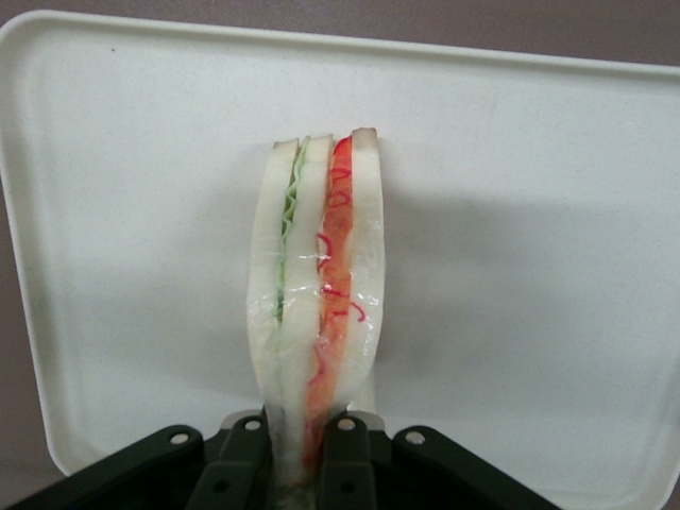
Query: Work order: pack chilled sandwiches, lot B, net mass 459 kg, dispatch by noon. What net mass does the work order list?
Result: 459 kg
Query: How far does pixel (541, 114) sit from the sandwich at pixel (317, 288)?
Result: 14.3 cm
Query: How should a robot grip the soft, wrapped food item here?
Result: Gently, without squeezing hard
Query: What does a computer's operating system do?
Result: It manages the computer's hardware and lets other programs run.
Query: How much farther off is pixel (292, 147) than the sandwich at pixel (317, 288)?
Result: 4.4 cm more distance.
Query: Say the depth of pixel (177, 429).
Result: It's roughly 11.2 cm from the lens.
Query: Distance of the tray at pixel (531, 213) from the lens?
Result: The tray at pixel (531, 213) sits about 20.9 cm away.
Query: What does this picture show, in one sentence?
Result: It shows a wrapped sandwich held between black gripper jaws over a whitish tray.
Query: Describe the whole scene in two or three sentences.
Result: A black gripper at the bottom of the view holds a clear-wrapped sandwich with white bread and green and orange-red fillings. Behind it is a pale, shallow tray with rounded corners. The tray sits on a brownish-grey surface.
